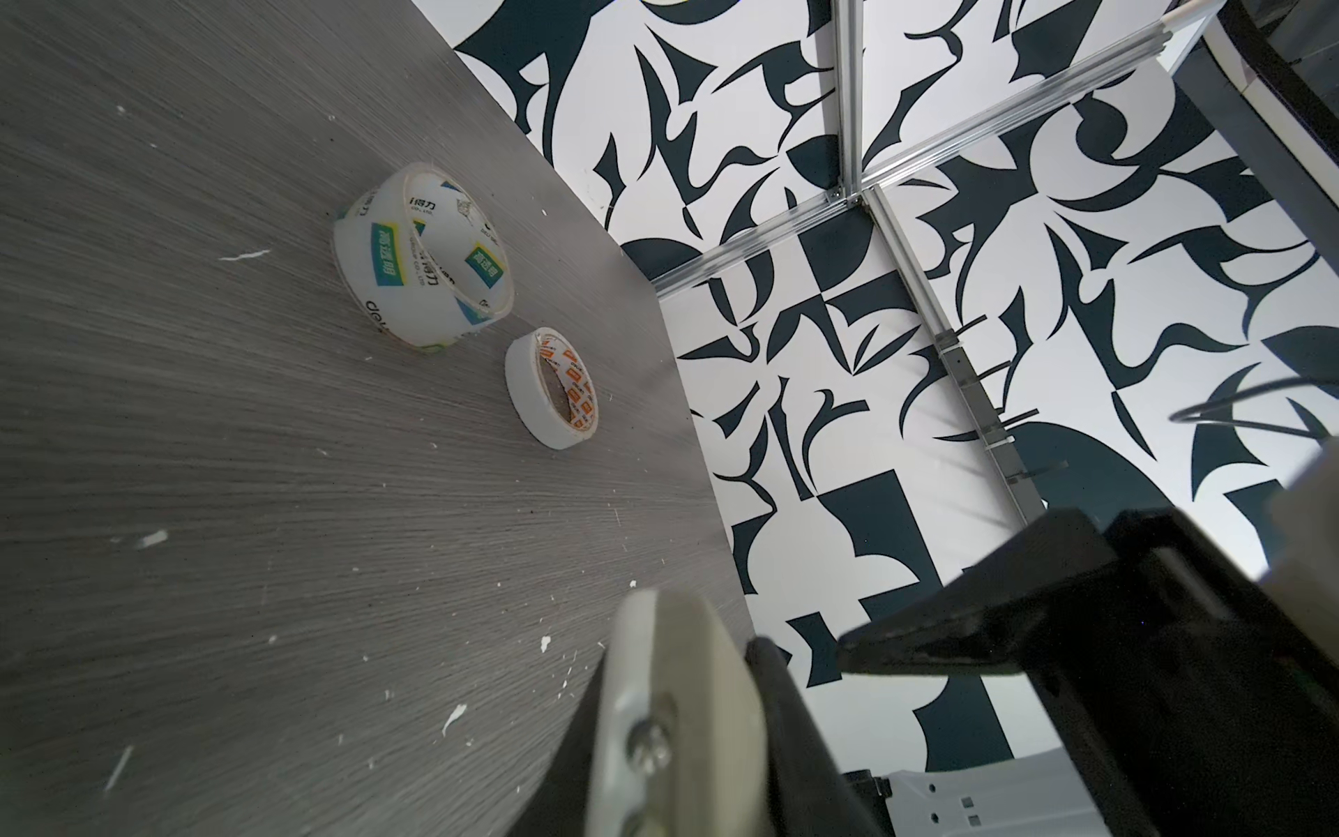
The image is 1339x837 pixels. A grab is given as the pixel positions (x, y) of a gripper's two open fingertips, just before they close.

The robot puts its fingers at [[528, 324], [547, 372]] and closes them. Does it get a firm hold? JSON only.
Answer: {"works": true}

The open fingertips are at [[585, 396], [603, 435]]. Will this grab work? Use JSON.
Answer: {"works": false, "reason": "misses"}

